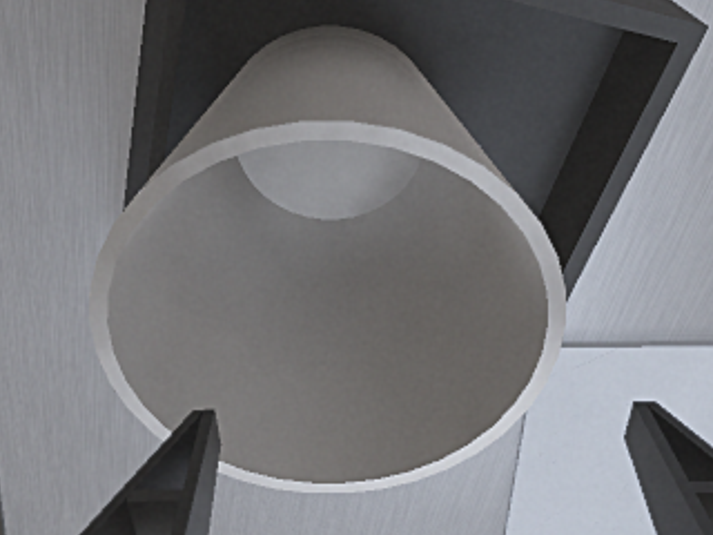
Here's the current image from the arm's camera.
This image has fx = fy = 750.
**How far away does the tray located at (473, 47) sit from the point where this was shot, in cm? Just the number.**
18.7

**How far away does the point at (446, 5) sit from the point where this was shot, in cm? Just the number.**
18.1

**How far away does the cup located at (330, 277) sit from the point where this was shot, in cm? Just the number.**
19.3

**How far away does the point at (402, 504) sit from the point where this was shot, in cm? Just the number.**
29.4

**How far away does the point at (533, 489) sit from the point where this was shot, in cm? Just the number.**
28.6

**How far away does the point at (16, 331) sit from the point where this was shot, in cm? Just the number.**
24.0

